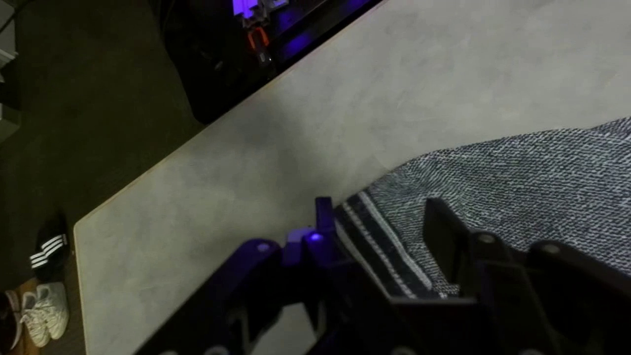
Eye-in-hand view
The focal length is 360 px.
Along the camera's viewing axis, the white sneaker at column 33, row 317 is 173.8 cm out.
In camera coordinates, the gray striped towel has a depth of 33.8 cm.
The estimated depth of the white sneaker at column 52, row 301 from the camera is 169.7 cm.
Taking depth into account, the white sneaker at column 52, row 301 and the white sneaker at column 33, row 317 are 15.9 cm apart.
